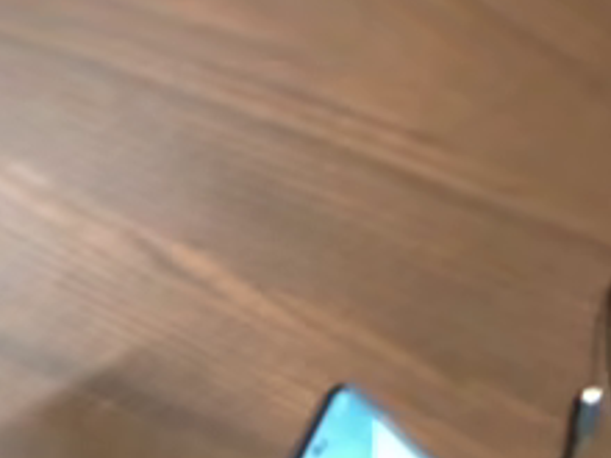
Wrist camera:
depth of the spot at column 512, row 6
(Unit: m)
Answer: I'd estimate 0.567 metres.
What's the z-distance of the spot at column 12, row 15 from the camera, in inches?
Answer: Estimated at 15.5 inches.
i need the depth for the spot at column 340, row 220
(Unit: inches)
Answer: Close to 19.3 inches.
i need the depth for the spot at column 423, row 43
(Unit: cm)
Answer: 52.8 centimetres from the camera.
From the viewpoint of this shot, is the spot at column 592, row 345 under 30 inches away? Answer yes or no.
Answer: yes
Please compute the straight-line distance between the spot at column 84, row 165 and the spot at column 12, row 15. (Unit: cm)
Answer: Close to 7.6 centimetres.
